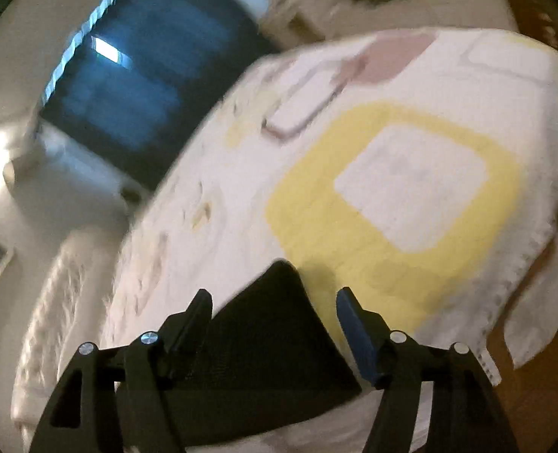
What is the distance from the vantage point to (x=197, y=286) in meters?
0.358

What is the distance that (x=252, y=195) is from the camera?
35.6 centimetres

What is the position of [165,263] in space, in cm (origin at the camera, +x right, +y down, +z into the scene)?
(-30.1, 9.8, 56.1)

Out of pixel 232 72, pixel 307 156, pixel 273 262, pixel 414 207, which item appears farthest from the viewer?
pixel 232 72

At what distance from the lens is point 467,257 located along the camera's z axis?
114 mm

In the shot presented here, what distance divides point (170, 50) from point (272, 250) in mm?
3117

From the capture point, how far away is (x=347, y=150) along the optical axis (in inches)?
9.69

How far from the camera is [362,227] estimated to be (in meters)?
0.188

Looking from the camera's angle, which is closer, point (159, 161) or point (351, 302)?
point (351, 302)

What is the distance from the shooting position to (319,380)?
5.29 inches

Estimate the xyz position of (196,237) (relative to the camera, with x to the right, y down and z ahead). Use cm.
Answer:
(-17.1, 2.3, 46.1)

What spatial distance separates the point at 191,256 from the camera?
43.6 cm

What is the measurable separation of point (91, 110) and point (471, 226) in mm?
3576

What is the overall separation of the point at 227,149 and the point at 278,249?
449 millimetres

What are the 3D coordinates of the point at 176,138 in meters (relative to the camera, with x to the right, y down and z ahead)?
(-1.325, -1.153, 2.682)

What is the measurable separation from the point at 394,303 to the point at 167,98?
124.28 inches

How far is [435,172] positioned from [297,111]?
303 millimetres

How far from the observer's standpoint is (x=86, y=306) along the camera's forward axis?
1.134 meters

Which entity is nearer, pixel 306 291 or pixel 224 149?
pixel 306 291

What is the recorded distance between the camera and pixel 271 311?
19.4 cm

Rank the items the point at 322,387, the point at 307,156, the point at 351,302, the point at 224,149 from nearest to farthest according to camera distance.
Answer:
1. the point at 351,302
2. the point at 322,387
3. the point at 307,156
4. the point at 224,149

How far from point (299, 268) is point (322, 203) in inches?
2.77
